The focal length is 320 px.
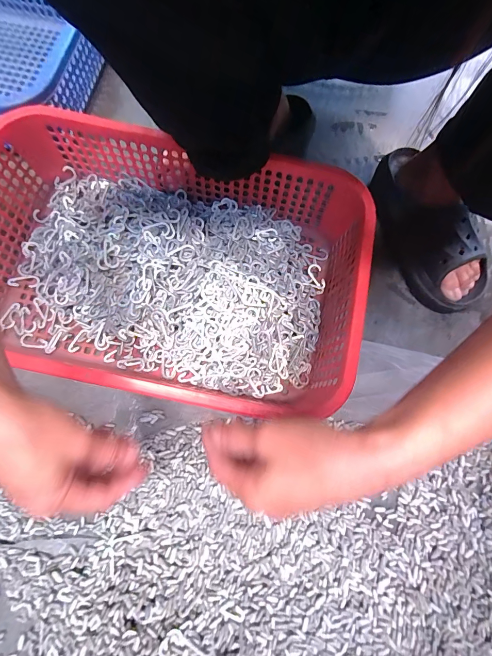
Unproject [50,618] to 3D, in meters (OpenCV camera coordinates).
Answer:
(-0.205, 0.306, 0.327)

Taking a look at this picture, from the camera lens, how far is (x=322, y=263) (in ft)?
1.516

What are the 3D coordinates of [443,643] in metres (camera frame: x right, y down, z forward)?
(0.213, 0.339, 0.330)

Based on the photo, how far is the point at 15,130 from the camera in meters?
0.394

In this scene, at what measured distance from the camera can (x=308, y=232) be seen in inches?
18.73

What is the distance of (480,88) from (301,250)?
24.1 cm

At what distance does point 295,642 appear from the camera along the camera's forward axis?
0.330 metres

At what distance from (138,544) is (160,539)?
0.025 metres

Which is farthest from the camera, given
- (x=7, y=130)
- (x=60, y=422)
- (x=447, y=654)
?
(x=7, y=130)

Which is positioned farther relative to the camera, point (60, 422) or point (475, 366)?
point (60, 422)

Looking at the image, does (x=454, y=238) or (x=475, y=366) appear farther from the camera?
(x=454, y=238)

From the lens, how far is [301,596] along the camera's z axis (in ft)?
1.126

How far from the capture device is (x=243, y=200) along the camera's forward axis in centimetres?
45.2

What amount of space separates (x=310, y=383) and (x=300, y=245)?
196mm

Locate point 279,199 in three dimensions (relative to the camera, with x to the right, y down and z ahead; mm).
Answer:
(46, -174, 440)

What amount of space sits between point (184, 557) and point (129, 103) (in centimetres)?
63.4

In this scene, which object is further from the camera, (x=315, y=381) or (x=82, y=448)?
(x=315, y=381)

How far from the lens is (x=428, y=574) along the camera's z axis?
349 mm

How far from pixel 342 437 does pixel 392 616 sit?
0.320m

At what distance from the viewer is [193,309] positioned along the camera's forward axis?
1.306ft

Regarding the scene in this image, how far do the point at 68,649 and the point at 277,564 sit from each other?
22.1cm

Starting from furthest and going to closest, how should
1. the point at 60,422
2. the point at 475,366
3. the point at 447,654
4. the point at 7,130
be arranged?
the point at 7,130 > the point at 447,654 > the point at 60,422 > the point at 475,366

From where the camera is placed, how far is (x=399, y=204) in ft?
1.470
